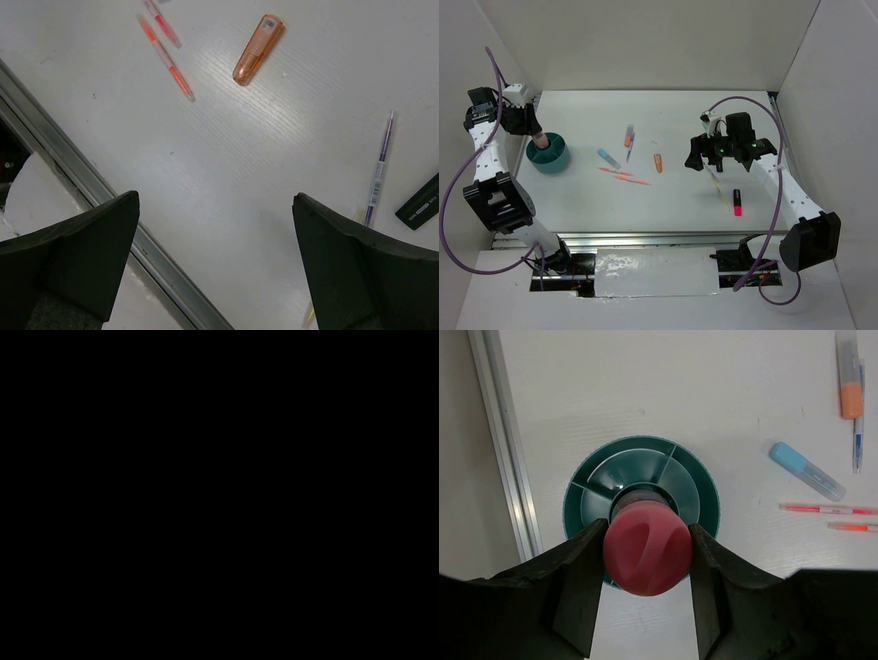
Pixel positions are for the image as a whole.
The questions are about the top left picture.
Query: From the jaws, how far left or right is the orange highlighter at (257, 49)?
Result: Just about 4.2 cm right.
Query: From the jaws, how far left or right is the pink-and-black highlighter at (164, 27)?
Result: Just about 7.9 cm left.
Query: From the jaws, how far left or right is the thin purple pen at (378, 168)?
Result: Just about 16.6 cm right.
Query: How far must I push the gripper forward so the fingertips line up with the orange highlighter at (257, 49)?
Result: Close to 22.5 cm.
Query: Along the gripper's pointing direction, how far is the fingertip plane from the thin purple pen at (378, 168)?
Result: The thin purple pen at (378, 168): 9.6 cm.
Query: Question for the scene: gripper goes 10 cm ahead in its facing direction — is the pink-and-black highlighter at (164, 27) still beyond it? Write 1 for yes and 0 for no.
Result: 1
